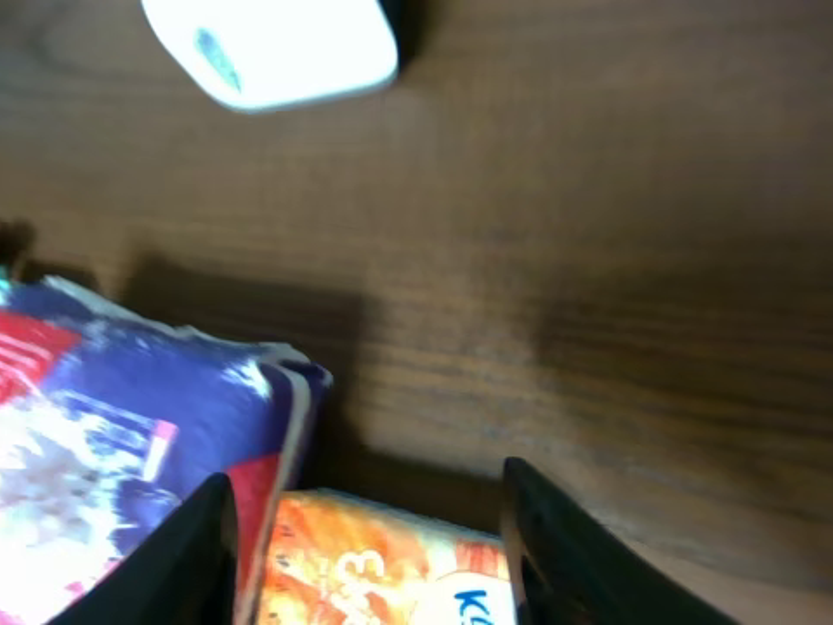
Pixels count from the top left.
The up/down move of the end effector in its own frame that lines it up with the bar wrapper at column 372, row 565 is 0.05 m down.
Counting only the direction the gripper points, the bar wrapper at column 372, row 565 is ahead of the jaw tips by 0.03 m.
